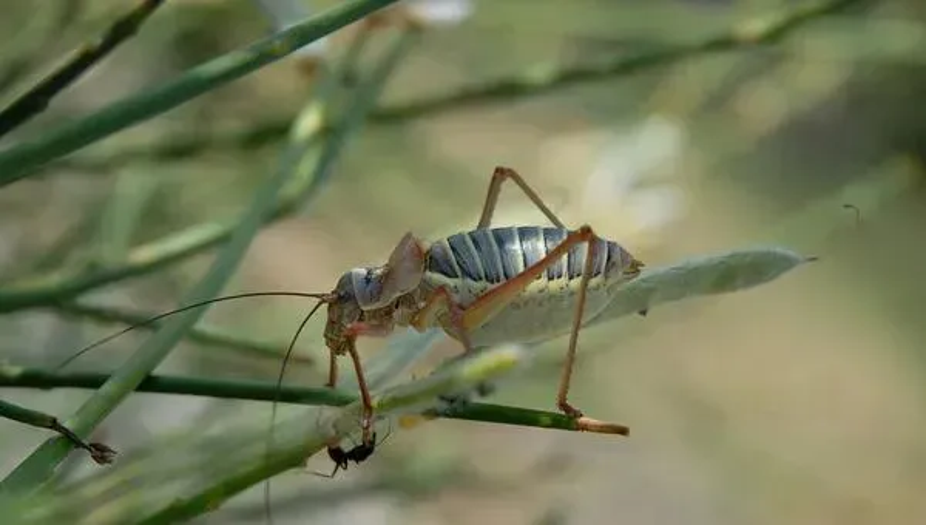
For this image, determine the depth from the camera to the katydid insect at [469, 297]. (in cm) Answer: 18.7 cm.
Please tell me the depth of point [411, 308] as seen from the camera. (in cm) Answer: 19.5 cm.
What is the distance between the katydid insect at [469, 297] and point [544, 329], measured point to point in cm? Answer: 1.3 cm.
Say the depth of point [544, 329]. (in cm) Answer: 17.7 cm.
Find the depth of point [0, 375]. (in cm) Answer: 15.4 cm.
